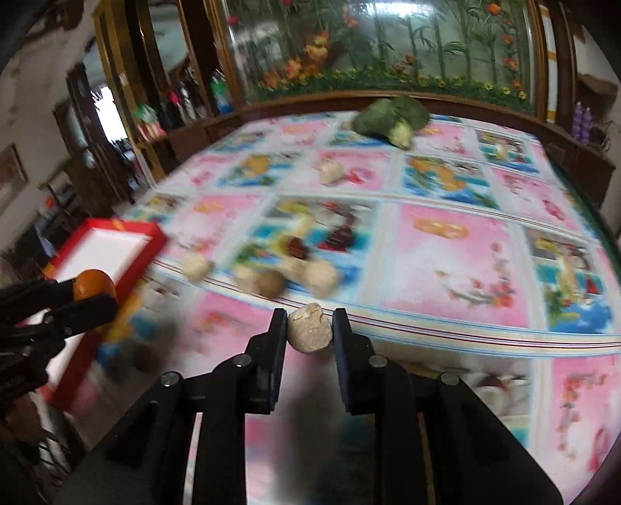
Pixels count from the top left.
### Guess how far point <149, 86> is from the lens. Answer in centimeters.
Depth: 135.8 cm.

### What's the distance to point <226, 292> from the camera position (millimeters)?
The depth is 194 mm.

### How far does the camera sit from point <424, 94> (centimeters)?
Point <424, 94> sits about 87.4 cm away.

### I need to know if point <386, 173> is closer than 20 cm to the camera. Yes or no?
no

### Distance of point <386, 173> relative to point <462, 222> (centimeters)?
My estimate is 12.4 cm.

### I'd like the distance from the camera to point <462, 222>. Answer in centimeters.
Roughly 20.1 cm.

